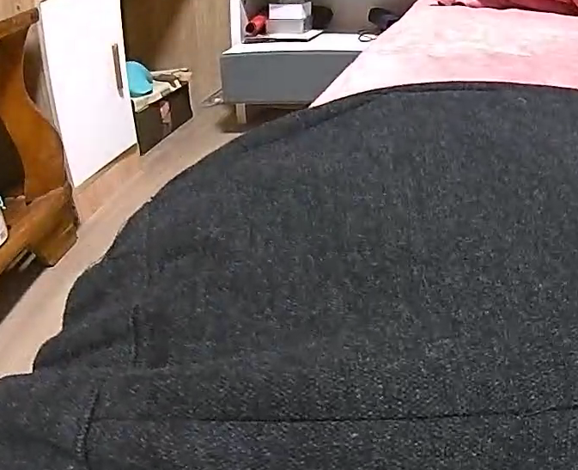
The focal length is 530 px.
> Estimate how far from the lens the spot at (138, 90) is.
Roughly 148.9 cm
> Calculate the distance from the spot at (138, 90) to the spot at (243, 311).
Roughly 147.9 cm
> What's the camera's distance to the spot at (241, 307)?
Roughly 15.7 cm
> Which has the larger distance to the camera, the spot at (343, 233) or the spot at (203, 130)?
The spot at (203, 130)
